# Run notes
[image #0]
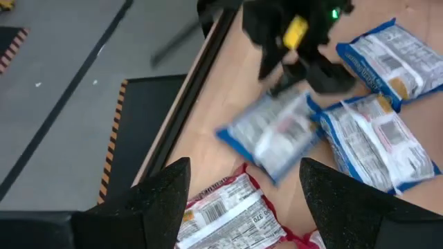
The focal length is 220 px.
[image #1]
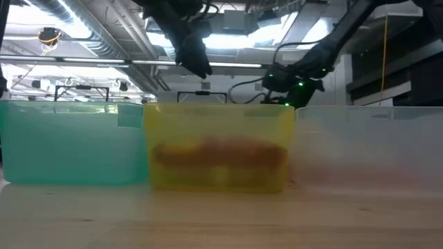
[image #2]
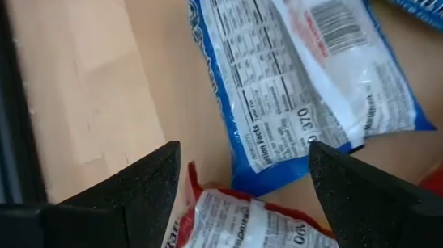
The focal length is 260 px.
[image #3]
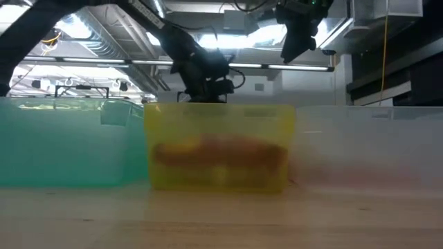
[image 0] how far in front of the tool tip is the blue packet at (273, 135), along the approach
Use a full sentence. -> The blue packet at (273, 135) lies ahead of the gripper tips, along the gripper axis, by 0.202 metres.
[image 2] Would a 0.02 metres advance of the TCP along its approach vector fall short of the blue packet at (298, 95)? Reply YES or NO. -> YES
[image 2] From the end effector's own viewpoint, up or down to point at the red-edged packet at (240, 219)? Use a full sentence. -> For pointing at the red-edged packet at (240, 219), the required shift in the wrist image is down.
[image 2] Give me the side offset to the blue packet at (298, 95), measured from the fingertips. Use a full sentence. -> The side offset from the fingertips to the blue packet at (298, 95) works out to 0.033 metres right.
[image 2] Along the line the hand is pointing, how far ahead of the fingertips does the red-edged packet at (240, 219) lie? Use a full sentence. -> The approach-axis offset between the TCP and the red-edged packet at (240, 219) is 0.013 metres.
